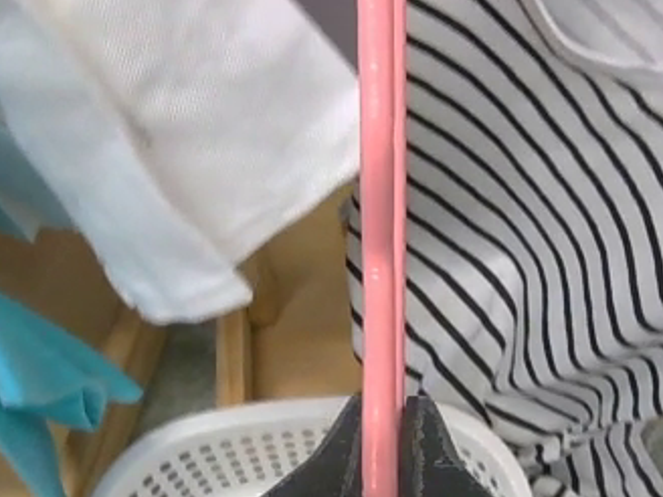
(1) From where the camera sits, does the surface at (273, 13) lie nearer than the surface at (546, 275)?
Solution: yes
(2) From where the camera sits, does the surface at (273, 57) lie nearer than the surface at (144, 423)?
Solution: yes
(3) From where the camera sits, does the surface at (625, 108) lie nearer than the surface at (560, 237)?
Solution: yes
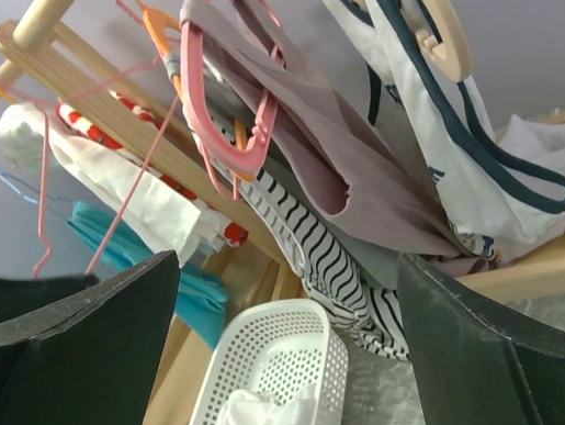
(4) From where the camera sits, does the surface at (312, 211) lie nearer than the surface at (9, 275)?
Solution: yes
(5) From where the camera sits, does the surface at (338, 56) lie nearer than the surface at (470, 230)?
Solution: no
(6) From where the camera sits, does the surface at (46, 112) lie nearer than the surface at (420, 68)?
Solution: no
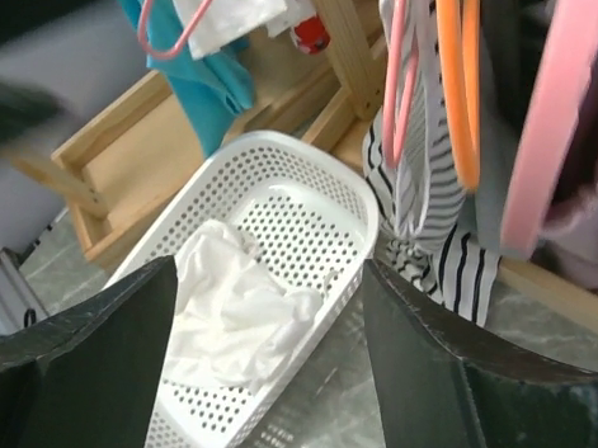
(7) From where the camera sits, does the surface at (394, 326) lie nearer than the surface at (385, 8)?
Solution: yes
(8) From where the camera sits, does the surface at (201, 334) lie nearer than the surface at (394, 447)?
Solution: no
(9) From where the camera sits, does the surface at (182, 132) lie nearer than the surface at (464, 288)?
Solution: no
